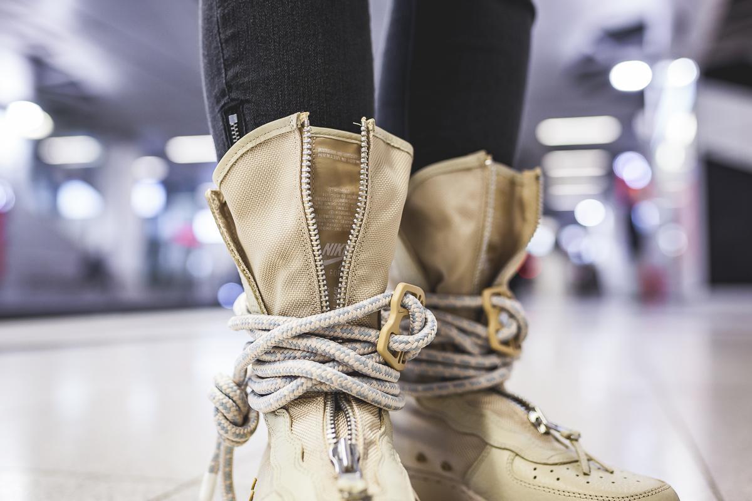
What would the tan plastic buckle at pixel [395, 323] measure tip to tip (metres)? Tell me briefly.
Estimated 0.047 m.

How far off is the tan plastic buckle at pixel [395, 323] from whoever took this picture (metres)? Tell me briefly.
Somewhere near 0.415 m.

